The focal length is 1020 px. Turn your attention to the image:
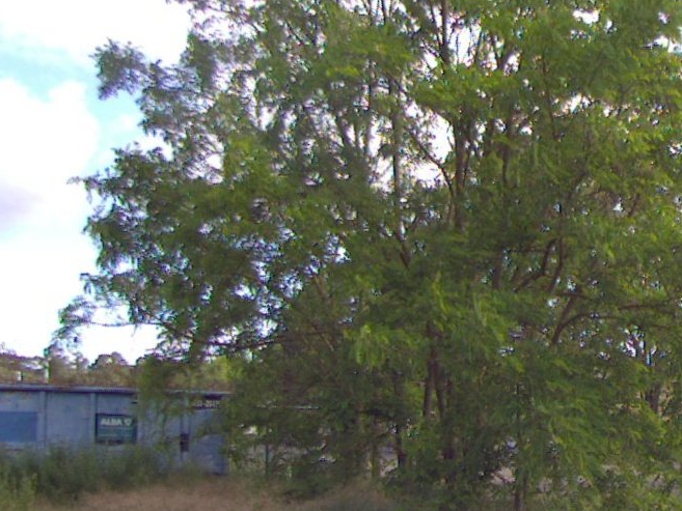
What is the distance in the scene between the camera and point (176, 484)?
15.0 metres

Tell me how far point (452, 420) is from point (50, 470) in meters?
6.49

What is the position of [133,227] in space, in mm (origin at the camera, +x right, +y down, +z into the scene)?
(-2776, -329, 15167)

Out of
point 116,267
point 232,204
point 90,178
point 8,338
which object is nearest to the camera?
point 232,204

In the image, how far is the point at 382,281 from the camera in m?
10.7

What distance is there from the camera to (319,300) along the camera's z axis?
1590 centimetres

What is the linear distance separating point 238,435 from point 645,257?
902 centimetres

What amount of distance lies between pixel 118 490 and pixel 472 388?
18.0ft

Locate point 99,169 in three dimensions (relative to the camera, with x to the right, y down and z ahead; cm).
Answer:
(-304, -102, 1447)

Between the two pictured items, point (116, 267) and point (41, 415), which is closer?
point (116, 267)

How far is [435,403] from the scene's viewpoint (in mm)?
13449

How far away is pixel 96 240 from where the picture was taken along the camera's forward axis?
15.0m

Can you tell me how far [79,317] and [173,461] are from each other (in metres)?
4.03

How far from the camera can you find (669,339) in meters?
9.25

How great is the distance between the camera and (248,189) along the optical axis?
983cm

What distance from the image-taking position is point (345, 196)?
11002 millimetres

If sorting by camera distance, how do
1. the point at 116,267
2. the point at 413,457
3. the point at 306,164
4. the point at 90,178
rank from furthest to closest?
the point at 116,267 > the point at 90,178 > the point at 306,164 > the point at 413,457

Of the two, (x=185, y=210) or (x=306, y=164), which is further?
(x=306, y=164)

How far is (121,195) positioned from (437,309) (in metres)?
6.18

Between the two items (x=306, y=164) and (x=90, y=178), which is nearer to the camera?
(x=306, y=164)

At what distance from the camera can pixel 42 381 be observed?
1753cm

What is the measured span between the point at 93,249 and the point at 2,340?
13.5 ft

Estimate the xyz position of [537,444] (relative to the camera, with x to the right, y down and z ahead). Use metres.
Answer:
(1.61, 1.48, 8.23)
